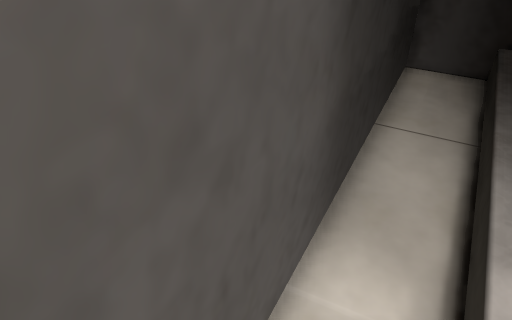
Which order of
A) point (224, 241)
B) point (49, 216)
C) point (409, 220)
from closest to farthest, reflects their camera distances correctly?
point (49, 216), point (224, 241), point (409, 220)

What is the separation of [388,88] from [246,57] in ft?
3.275

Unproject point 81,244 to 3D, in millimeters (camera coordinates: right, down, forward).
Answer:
(-98, 47, 226)

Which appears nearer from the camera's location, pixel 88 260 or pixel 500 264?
pixel 88 260

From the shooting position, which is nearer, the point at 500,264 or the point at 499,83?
the point at 500,264

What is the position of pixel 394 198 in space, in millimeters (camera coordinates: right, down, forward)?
(312, 87, 906)

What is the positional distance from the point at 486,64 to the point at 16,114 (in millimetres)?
1560

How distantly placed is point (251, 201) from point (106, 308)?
0.211 meters

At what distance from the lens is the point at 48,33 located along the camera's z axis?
0.572ft

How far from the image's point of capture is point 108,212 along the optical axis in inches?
9.40

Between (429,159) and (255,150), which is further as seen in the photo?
(429,159)

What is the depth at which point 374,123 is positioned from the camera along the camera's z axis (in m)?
1.165

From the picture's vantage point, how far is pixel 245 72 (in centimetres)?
35.1

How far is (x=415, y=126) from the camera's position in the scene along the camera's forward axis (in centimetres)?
117.1

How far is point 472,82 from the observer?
1.424 m

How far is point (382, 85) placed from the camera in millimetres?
1111

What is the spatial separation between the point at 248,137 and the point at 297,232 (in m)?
0.324

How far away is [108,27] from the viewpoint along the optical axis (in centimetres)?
20.3

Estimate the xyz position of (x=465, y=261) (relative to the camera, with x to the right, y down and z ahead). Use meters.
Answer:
(0.393, 0.191, 0.756)

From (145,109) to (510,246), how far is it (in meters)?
0.622

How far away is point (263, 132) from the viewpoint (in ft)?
1.390

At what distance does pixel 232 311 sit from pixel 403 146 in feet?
2.515

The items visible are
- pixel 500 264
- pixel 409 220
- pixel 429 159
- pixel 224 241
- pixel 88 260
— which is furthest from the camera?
pixel 429 159
